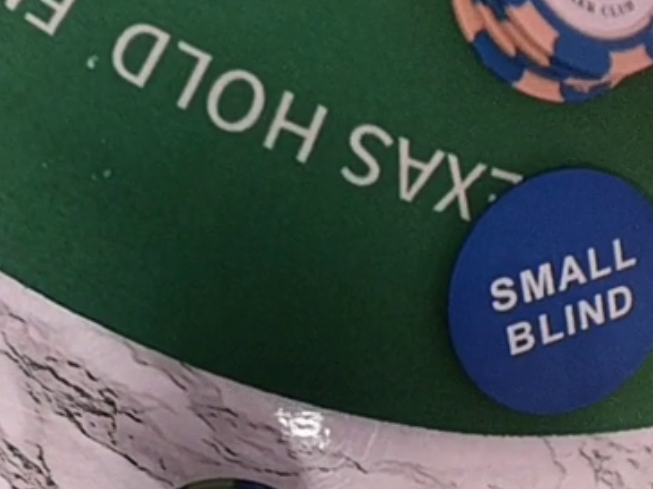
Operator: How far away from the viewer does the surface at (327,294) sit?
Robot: It's roughly 11.1 cm from the lens.
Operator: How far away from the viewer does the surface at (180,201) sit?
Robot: It's roughly 10.5 cm from the lens.
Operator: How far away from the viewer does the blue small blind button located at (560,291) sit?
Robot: It's roughly 11.1 cm from the lens.
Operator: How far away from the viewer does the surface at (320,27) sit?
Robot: It's roughly 10.0 cm from the lens.
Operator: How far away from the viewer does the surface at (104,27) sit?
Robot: It's roughly 9.6 cm from the lens.
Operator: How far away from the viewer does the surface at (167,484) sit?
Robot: It's roughly 12.2 cm from the lens.
